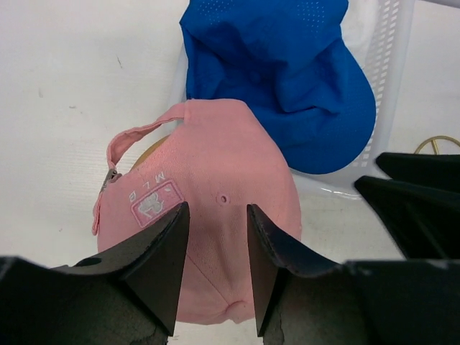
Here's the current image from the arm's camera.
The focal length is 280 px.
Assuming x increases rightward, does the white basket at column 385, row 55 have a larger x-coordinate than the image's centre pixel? Yes
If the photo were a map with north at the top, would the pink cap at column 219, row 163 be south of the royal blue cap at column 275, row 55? Yes
